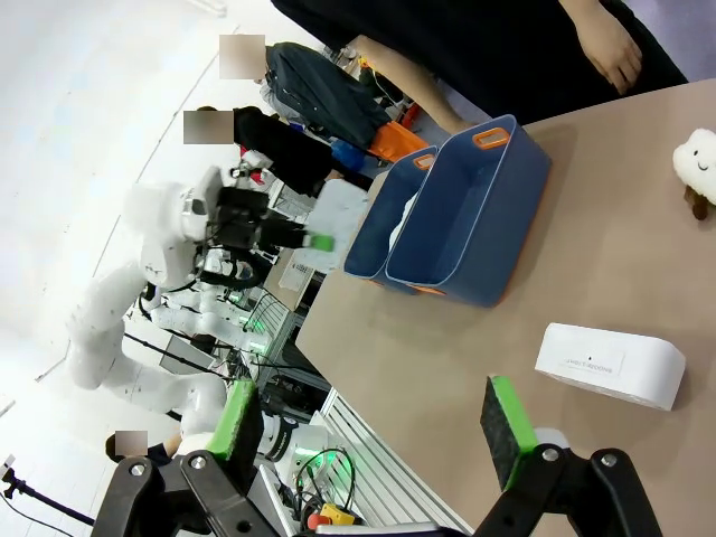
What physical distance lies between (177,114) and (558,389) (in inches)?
185.55

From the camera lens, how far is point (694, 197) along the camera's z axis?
11.80 inches

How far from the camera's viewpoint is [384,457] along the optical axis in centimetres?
84.3

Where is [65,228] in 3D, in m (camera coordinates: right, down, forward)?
(-3.315, -0.538, 3.712)

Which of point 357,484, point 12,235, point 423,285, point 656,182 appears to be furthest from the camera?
point 12,235

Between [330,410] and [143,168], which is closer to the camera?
[330,410]

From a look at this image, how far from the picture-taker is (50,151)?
137.14 inches

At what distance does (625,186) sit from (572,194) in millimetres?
89

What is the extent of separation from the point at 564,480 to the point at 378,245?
80.3cm

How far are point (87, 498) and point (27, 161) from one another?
383.3 cm

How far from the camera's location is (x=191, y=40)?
12.853 feet

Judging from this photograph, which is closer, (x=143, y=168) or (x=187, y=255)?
(x=187, y=255)

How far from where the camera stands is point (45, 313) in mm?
3704

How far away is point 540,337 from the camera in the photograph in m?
0.436

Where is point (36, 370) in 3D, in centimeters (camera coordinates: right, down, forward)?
(-384.5, 112.6, 363.8)

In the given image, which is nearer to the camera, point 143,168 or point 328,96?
point 328,96

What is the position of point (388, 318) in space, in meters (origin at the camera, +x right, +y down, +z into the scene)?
(0.058, 0.082, 0.785)

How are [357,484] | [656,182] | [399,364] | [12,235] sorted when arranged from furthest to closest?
[12,235] > [357,484] > [399,364] > [656,182]

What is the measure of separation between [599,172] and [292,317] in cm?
192.1

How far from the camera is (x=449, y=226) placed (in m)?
0.697

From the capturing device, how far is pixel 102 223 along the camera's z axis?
3.896 metres

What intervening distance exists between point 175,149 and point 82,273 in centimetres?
178.4

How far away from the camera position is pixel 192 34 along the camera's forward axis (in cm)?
390.6
